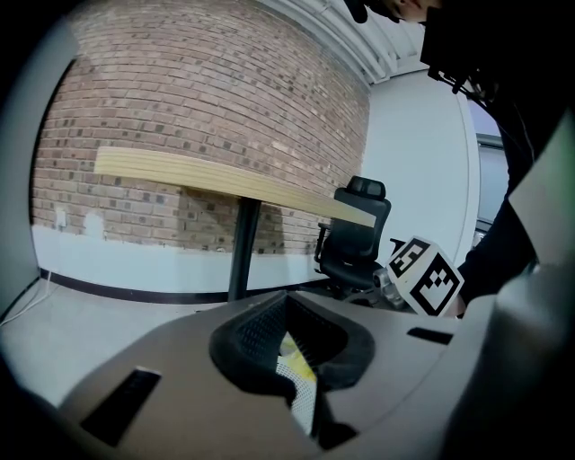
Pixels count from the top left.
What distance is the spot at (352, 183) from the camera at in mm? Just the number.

1144

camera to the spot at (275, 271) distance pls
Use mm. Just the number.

1047

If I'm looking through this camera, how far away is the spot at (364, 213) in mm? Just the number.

335

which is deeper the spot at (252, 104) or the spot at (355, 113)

spot at (355, 113)

